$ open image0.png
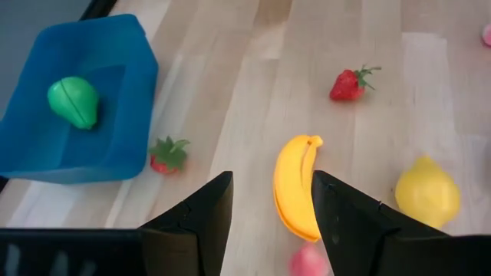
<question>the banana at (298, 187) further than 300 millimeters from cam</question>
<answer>No.</answer>
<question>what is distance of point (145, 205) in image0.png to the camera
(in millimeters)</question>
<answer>250 millimeters.</answer>
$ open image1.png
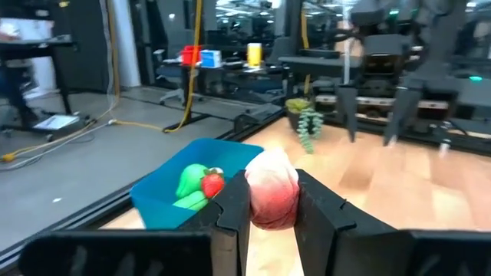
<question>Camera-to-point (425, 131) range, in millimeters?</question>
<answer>607 millimeters.</answer>
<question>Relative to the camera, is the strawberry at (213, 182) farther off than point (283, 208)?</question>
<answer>Yes.</answer>
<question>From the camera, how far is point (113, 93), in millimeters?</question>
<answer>4124 millimeters.</answer>
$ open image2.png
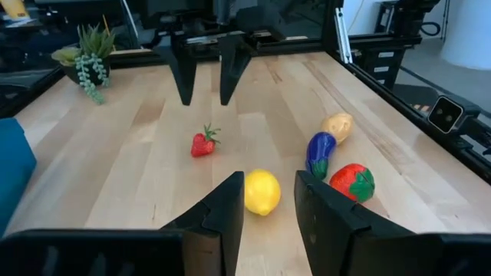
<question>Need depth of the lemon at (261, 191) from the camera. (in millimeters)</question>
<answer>251 millimeters.</answer>
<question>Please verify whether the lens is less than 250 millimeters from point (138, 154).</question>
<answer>No.</answer>
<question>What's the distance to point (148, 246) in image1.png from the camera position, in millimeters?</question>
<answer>35 millimeters.</answer>
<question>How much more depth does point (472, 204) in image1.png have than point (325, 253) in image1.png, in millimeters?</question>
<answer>314 millimeters.</answer>
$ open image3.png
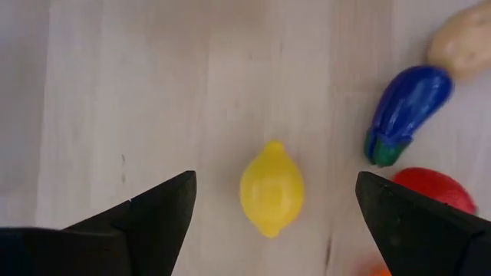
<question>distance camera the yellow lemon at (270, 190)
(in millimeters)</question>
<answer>154 millimeters.</answer>
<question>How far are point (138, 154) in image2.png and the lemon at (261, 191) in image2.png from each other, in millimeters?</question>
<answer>211 millimeters.</answer>
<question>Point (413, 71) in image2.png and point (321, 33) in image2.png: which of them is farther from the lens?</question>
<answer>Point (413, 71) in image2.png.</answer>
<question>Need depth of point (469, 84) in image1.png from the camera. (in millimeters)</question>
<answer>865 millimeters.</answer>
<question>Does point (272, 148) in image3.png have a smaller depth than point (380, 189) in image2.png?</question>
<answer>Yes.</answer>
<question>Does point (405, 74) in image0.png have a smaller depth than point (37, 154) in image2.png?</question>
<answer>Yes.</answer>
